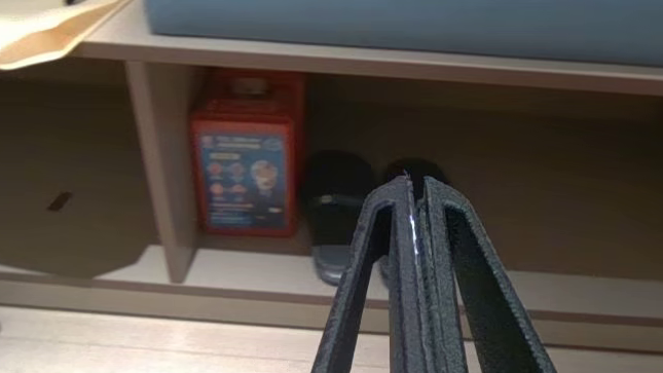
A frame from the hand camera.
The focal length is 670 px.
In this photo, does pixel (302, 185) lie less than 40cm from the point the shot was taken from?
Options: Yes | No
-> No
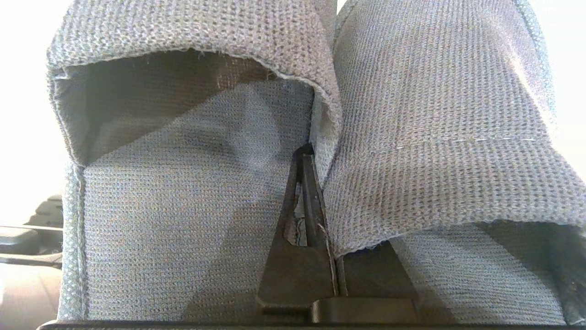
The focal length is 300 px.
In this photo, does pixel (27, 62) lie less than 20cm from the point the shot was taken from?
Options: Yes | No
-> No
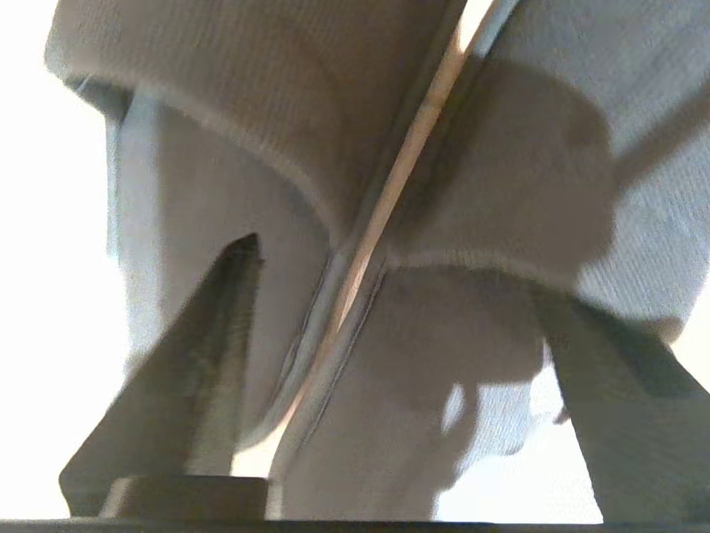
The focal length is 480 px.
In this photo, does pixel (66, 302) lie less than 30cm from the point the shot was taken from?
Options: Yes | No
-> Yes
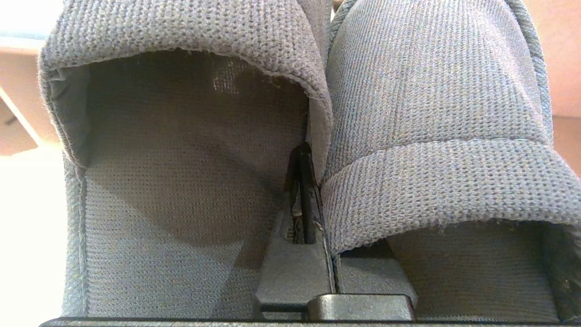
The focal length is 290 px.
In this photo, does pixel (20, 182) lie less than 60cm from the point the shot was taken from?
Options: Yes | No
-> No
